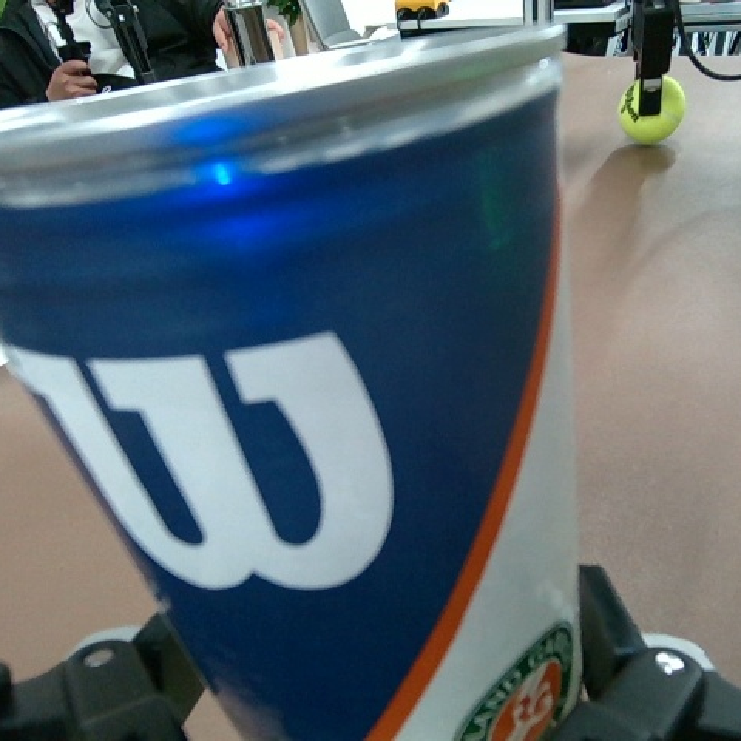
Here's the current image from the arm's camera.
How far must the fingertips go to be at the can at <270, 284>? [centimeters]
It's 12.2 cm.

